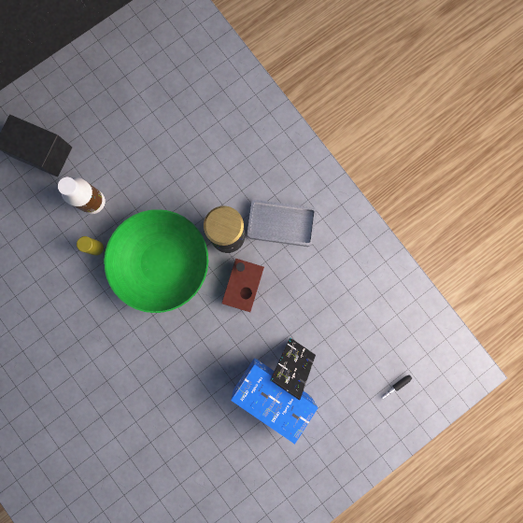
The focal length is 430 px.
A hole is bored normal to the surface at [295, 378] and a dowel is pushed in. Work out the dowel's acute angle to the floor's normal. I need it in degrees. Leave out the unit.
54
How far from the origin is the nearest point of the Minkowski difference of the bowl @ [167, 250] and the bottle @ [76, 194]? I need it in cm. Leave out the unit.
6.2
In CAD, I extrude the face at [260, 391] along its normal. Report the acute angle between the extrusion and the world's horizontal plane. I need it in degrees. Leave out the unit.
90
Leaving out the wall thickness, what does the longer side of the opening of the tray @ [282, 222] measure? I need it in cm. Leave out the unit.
11.5
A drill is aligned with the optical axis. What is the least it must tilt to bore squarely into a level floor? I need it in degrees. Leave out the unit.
5
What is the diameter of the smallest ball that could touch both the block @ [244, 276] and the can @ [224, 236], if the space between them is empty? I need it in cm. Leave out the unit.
1.5
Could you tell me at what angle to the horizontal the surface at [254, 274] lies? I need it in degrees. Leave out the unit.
0
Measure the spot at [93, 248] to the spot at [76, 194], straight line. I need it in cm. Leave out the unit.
10.1
